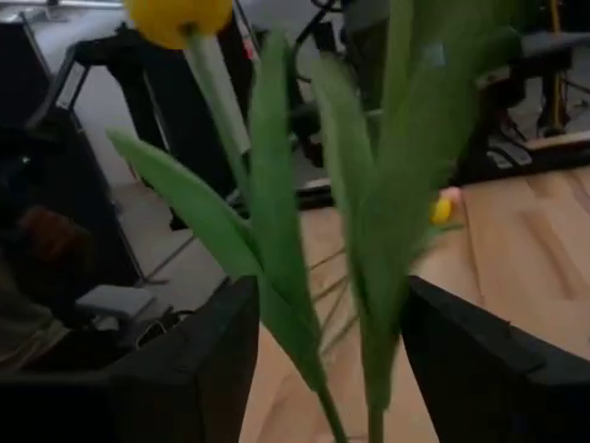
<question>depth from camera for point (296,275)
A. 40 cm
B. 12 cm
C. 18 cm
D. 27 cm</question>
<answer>B. 12 cm</answer>
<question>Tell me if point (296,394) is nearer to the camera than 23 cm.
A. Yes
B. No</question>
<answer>B. No</answer>
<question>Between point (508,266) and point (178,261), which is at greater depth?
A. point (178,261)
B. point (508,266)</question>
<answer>A. point (178,261)</answer>
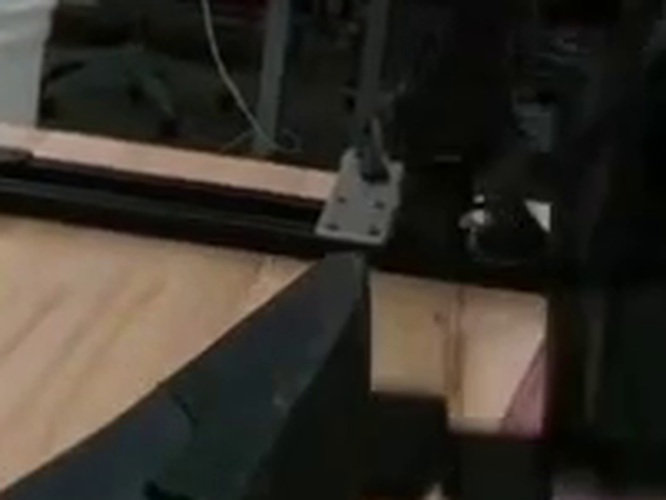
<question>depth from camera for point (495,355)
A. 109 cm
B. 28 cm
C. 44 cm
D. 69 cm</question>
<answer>D. 69 cm</answer>
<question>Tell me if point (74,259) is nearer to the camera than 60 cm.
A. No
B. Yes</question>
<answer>A. No</answer>
